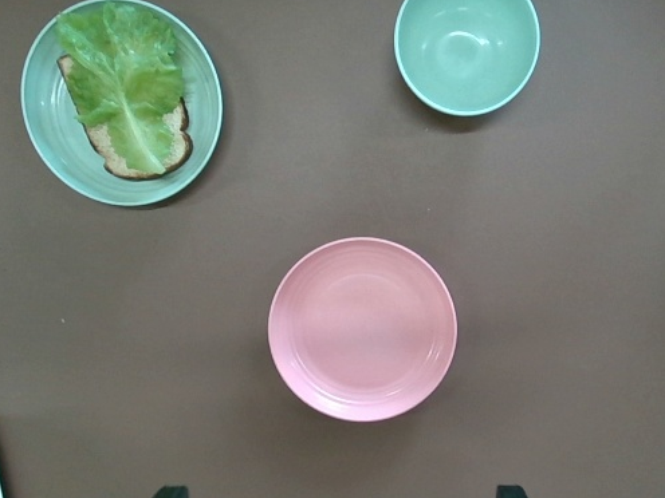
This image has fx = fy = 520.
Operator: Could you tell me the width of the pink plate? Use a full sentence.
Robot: The pink plate is roughly 19.8 cm across.
